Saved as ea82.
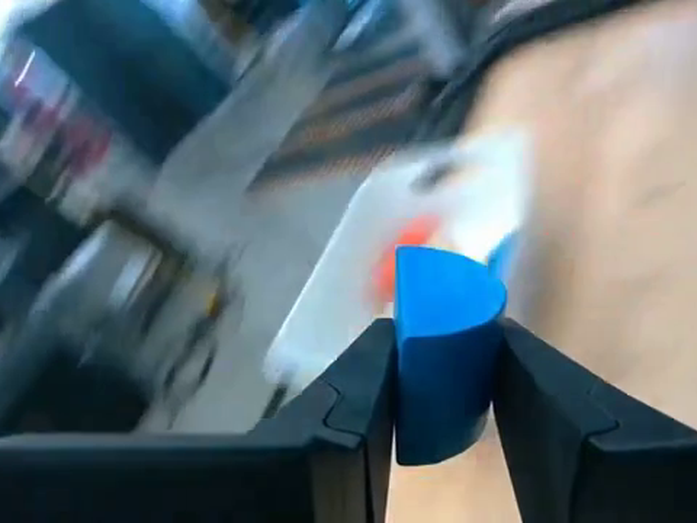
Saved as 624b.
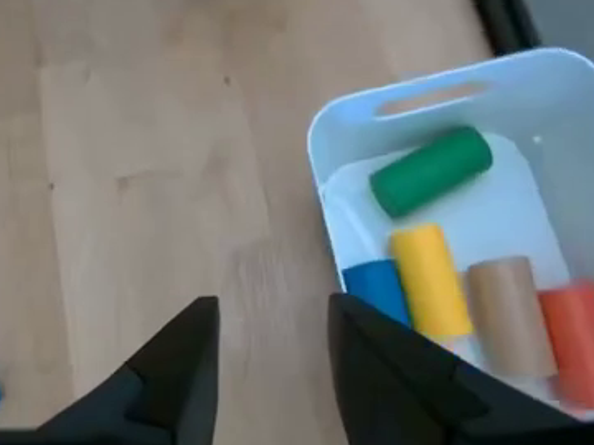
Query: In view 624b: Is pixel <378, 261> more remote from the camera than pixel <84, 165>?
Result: No
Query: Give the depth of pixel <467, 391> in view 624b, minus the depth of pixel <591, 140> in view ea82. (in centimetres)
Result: -31.9 centimetres
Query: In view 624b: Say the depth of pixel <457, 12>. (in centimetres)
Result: Around 36.7 centimetres
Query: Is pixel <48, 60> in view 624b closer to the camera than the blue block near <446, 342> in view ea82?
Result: No
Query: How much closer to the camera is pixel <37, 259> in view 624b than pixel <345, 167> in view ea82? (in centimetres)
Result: 237.5 centimetres
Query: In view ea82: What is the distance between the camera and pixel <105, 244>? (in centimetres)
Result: Around 310.3 centimetres
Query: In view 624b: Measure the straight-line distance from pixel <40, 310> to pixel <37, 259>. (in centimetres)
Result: Around 3.4 centimetres
